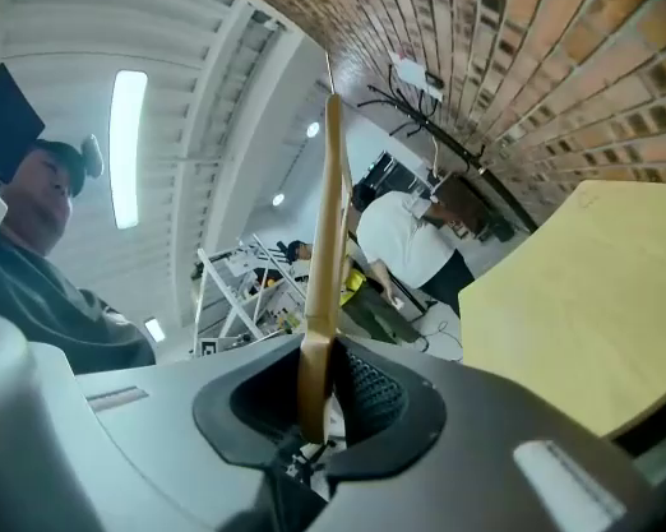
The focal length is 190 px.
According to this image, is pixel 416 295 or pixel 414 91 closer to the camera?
pixel 414 91

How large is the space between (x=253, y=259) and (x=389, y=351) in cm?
179.1

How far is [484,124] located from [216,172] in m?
2.424

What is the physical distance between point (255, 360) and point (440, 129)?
115.5 cm

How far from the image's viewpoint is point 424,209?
1162 millimetres

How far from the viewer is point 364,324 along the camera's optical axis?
2204 mm

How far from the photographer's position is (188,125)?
113.4 cm

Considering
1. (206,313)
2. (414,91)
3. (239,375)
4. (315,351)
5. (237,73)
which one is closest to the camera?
(239,375)

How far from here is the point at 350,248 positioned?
8.003 feet

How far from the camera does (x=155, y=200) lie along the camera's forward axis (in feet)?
4.937

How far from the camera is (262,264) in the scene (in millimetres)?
1725

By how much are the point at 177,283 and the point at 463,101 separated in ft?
12.842

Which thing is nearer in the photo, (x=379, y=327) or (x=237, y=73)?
(x=237, y=73)

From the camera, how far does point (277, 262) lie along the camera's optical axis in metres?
1.798

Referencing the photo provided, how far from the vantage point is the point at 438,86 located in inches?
24.38

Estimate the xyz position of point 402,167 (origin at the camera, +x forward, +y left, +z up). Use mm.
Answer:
(5470, -2237, 3056)

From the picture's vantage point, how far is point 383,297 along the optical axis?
2096 millimetres

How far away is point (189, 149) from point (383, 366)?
2027 millimetres

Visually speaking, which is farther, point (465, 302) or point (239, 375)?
point (465, 302)

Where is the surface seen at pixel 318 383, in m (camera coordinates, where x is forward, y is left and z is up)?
(0.088, 0.007, -0.057)

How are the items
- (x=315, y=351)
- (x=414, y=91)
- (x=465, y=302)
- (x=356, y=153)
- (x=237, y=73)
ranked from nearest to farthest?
(x=315, y=351), (x=465, y=302), (x=414, y=91), (x=237, y=73), (x=356, y=153)

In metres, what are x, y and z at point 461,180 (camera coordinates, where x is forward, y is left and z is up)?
(2.309, -1.838, 1.162)

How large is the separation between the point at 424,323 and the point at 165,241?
3.399 metres
